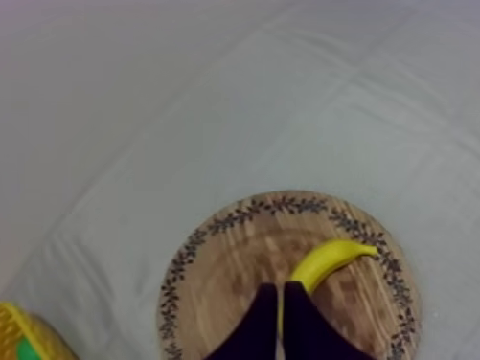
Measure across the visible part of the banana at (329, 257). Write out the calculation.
True span ≈ 3.8 cm
Endpoints: (321, 244), (336, 269)
Apparent span = sqrt((336 - 321)^2 + (269 - 244)^2) = 29 px
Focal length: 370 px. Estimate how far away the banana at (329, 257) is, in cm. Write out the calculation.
Distance = focal length * true span / apparent span = 370 * 3.8 / 29 = 48.5 cm
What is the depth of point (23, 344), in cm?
43.3
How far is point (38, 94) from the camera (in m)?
0.43
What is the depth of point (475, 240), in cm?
42.9
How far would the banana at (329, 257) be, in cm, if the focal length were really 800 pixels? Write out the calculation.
Distance = focal length * true span / apparent span = 800 * 3.8 / 29 = 104.8 cm
